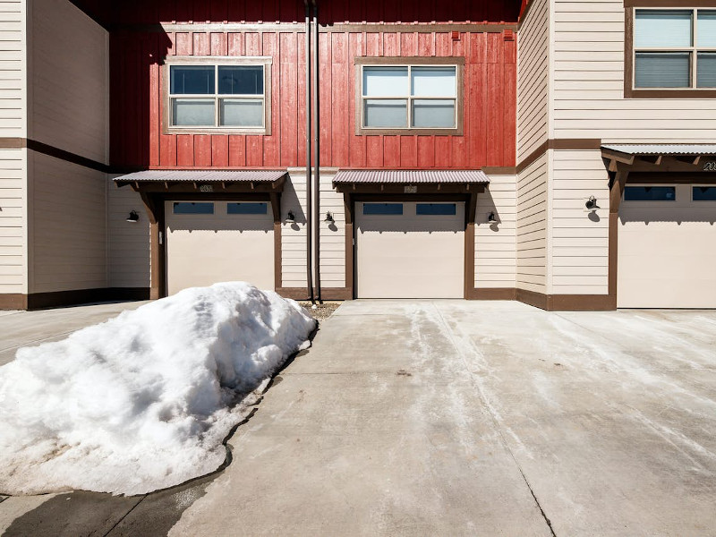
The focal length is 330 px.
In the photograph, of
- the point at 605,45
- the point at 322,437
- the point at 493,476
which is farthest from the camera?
the point at 605,45

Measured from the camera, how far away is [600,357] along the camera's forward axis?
3963 millimetres

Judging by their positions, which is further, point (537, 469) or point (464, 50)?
point (464, 50)

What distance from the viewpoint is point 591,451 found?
216cm

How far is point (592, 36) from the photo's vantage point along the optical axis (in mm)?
6742

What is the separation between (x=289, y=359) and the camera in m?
4.04

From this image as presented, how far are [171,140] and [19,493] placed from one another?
8.75m

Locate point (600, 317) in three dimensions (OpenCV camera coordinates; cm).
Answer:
(459, 92, 622)

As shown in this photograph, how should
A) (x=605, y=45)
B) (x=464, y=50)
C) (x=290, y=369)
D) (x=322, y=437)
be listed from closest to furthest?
(x=322, y=437)
(x=290, y=369)
(x=605, y=45)
(x=464, y=50)

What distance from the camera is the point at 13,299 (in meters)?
7.11

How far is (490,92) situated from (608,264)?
5052 mm

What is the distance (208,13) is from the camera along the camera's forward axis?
27.9 ft

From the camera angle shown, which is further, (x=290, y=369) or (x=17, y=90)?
(x=17, y=90)

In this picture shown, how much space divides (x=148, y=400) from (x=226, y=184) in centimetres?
657

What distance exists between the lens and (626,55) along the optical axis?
675cm

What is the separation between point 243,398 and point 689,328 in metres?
6.81

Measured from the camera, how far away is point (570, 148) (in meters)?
6.83

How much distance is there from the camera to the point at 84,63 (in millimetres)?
8133

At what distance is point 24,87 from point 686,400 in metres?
12.0

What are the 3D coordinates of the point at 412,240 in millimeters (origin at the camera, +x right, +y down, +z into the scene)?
(1412, -735, 8578)

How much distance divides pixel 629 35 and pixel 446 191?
465cm

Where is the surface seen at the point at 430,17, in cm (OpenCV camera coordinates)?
(185, -646, 846)
